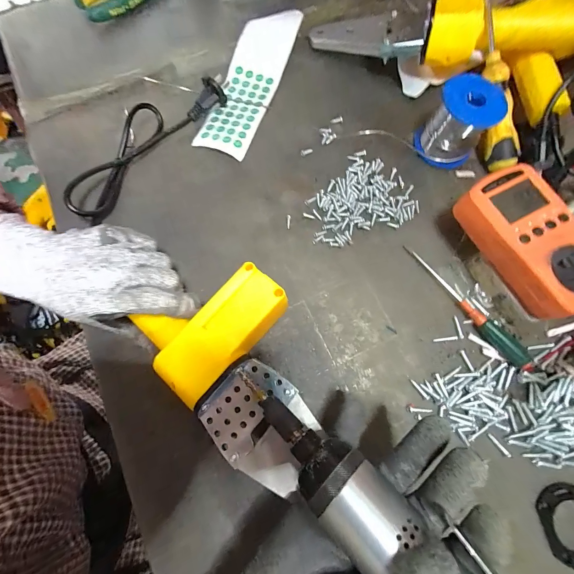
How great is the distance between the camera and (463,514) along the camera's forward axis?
14.9cm

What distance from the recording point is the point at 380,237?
0.308 metres

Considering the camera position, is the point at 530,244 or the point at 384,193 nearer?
the point at 530,244

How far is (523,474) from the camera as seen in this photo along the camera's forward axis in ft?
0.822

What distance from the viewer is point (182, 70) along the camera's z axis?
359 mm

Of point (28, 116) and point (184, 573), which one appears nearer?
point (184, 573)

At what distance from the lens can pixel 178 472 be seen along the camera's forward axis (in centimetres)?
24.5

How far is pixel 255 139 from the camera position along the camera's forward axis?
1.084ft

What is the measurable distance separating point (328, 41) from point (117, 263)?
0.355 meters

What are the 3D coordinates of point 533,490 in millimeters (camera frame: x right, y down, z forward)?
(207, 171, 247)

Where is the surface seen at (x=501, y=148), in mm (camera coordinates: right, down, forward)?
(230, -149, 316)

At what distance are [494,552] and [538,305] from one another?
0.185m

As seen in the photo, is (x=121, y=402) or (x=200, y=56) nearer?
(x=121, y=402)

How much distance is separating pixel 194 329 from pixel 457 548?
0.666 feet

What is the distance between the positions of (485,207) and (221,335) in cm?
24.3

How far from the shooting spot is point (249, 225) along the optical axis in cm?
30.7

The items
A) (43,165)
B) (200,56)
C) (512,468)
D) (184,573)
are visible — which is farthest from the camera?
(200,56)

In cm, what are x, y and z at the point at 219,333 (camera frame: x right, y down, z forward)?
(-5.2, 3.6, 22.6)

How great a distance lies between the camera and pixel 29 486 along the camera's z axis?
0.664 feet

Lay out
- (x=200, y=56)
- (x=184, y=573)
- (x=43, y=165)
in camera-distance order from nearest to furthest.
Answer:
(x=184, y=573), (x=43, y=165), (x=200, y=56)

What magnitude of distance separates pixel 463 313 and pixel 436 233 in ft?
0.287

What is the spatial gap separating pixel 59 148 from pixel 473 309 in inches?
18.19

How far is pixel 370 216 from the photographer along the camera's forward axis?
31.1 cm
